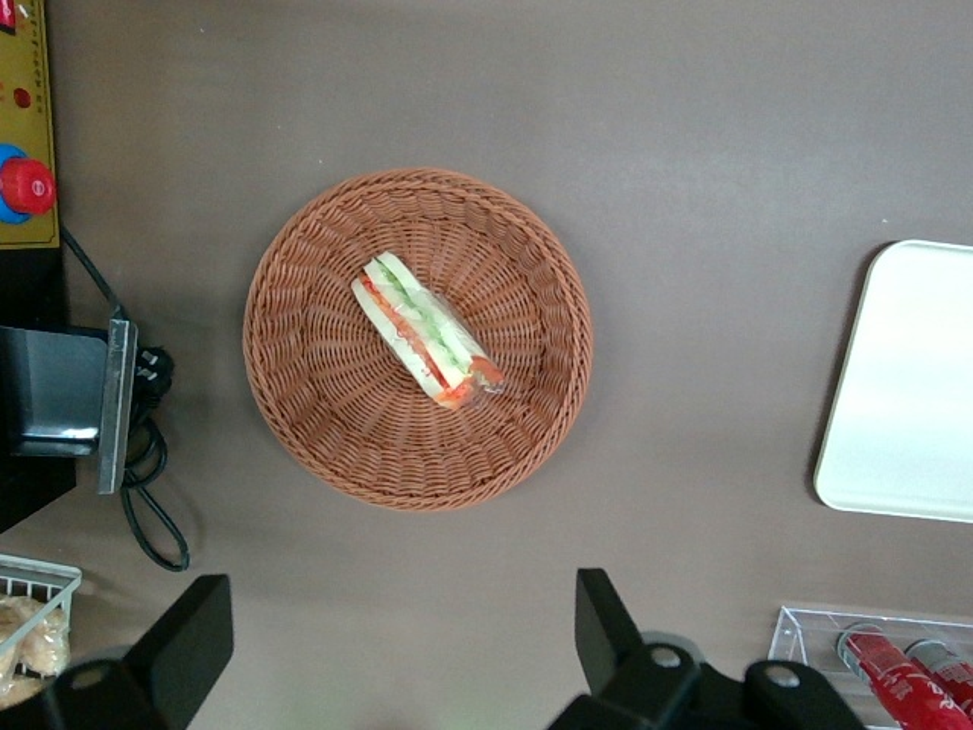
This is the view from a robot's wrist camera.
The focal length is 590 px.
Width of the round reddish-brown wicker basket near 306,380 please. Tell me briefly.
29.1 cm or so.
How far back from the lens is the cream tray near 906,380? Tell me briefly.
Looks like 56.2 cm.
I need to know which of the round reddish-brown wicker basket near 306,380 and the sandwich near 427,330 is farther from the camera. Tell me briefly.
Farther: the round reddish-brown wicker basket
